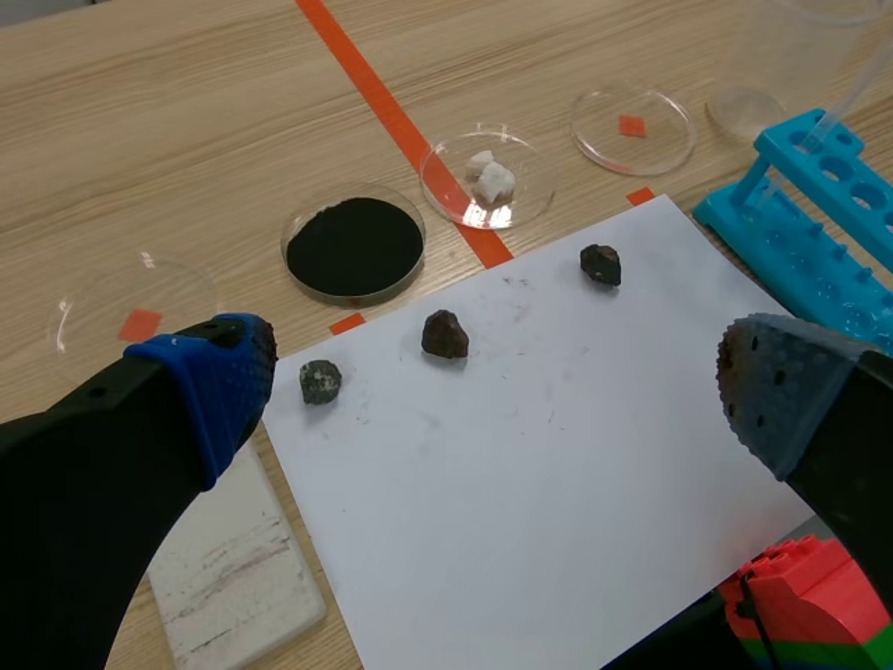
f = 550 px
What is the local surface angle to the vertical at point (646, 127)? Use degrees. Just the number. 90
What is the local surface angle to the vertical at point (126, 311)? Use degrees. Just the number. 90
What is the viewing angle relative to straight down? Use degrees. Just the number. 30
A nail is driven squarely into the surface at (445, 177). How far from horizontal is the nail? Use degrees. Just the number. 90
